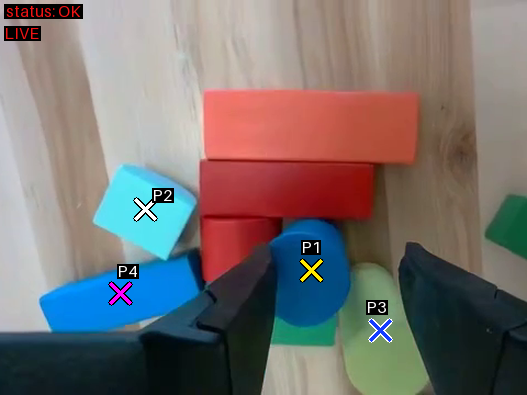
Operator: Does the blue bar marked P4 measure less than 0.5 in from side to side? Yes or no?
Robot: No.
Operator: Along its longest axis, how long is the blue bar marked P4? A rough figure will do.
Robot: 3 in.
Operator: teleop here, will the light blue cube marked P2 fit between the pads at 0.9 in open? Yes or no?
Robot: No.
